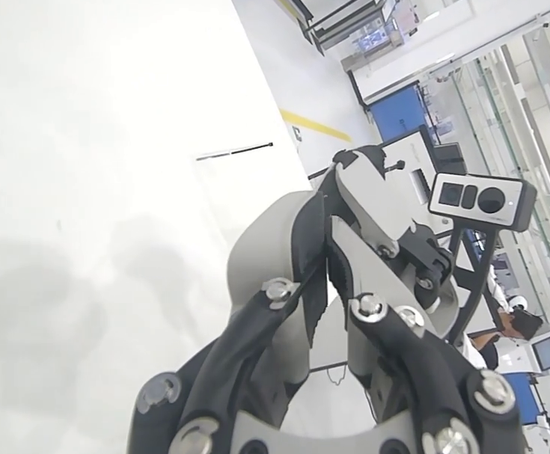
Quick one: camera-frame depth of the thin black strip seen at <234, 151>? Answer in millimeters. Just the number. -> 407
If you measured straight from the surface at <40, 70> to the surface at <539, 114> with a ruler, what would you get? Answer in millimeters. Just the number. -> 5303
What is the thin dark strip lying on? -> The white surface
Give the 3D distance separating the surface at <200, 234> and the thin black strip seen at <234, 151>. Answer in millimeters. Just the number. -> 136
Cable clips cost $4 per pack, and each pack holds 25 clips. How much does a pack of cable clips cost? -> $4 per pack
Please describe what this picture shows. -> A grey and black robot gripper reaches over a white surface with a thin dark strip on it, with a camera-like device on another arm and a cluttered indoor workspace beyond.
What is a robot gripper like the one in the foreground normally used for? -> It is used to grasp, hold and move objects.
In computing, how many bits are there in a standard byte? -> Eight bits
